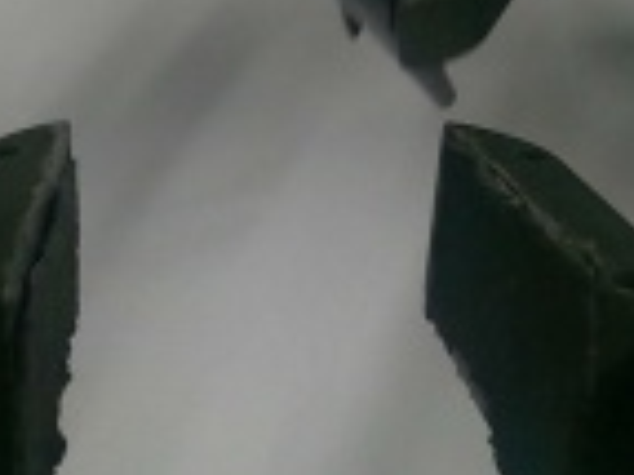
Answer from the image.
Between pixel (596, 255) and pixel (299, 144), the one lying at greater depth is pixel (299, 144).
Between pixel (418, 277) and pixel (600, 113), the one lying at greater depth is pixel (600, 113).
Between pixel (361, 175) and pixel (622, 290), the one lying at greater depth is pixel (361, 175).
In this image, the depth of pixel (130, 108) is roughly 25.4 cm.
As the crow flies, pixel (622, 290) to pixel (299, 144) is 19.7 cm.
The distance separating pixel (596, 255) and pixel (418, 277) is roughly 17.9 cm.
